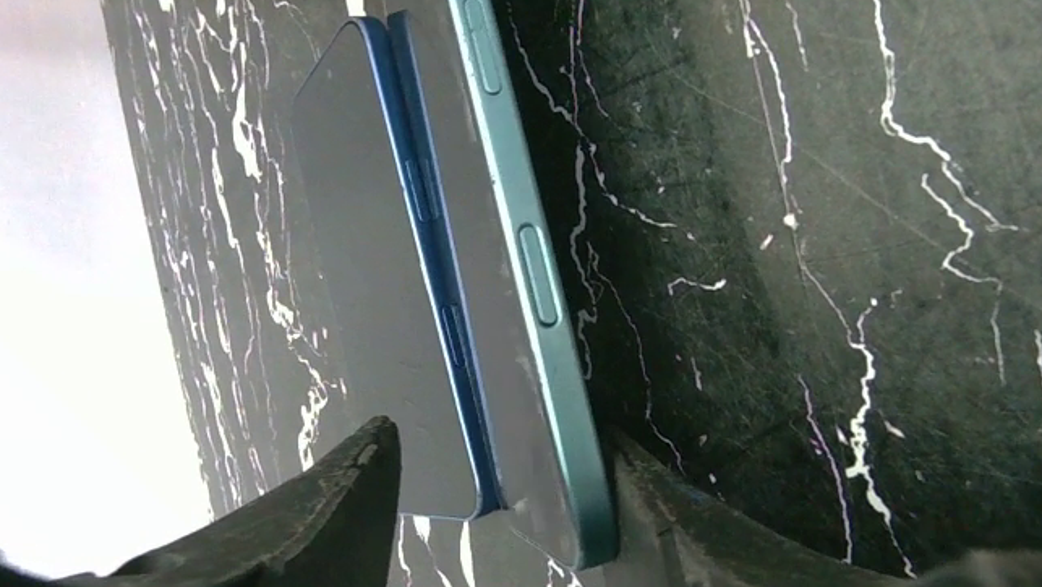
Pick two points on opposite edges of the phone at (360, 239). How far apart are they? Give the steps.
Actual span ≈ 14.5 cm
Opposite edges: (322, 55), (419, 515)
Apparent span = sqrt((419 - 322)^2 + (515 - 55)^2) = 470 px
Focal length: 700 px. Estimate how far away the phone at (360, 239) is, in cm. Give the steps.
Depth = focal length * actual span / apparent span = 700 * 14.5 / 470 = 21.6 cm
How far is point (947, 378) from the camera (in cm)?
9.8
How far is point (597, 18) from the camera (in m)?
0.138
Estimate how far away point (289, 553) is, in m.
0.079
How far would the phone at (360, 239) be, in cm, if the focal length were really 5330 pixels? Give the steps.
Depth = focal length * actual span / apparent span = 5330 * 14.5 / 470 = 164.4 cm
